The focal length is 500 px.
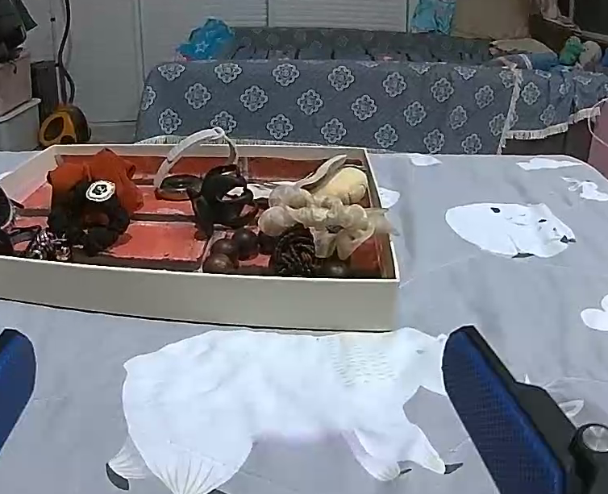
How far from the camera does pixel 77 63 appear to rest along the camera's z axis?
3226 mm

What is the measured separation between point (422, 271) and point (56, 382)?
237mm

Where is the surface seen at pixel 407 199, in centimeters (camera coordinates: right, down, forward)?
(9.3, -4.1, 44.0)

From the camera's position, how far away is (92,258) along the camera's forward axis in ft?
1.123

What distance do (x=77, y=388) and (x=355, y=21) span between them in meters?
3.542

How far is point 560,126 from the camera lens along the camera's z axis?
5.443ft

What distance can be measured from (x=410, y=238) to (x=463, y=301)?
0.087 meters

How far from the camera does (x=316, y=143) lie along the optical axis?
1611 mm

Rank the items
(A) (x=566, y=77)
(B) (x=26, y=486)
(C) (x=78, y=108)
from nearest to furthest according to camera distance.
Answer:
1. (B) (x=26, y=486)
2. (A) (x=566, y=77)
3. (C) (x=78, y=108)

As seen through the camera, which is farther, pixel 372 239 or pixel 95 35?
pixel 95 35

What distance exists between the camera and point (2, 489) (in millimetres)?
163

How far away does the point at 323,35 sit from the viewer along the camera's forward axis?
3131 mm

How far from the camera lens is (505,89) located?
158.6cm

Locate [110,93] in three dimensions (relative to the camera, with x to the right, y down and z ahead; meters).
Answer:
(-1.424, -1.127, 3.364)

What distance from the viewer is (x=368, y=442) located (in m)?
0.207

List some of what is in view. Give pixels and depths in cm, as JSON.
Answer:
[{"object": "black scrunchie", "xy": [90, 209], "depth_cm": 35.6}, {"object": "jewelry tray", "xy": [155, 282], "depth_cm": 26.6}]

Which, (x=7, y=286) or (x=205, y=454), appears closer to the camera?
(x=205, y=454)

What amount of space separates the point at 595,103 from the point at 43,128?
10.349ft
